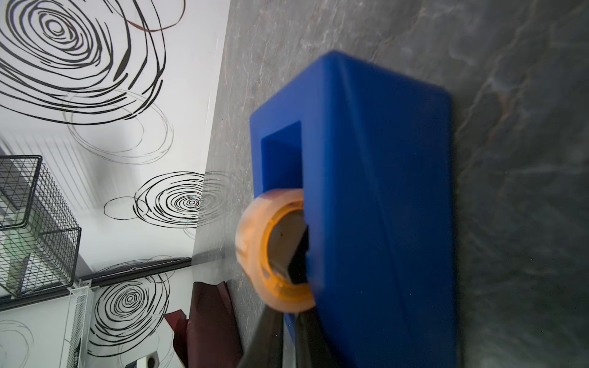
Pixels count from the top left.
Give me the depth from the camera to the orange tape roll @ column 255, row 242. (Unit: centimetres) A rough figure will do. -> 7 cm
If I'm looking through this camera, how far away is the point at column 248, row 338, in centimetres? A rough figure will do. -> 32 cm
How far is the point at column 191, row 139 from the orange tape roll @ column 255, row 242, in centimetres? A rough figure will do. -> 55 cm
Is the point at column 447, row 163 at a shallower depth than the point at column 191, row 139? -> yes
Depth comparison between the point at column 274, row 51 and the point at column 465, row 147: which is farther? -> the point at column 274, row 51
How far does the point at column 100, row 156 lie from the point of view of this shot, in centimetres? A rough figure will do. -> 50 cm
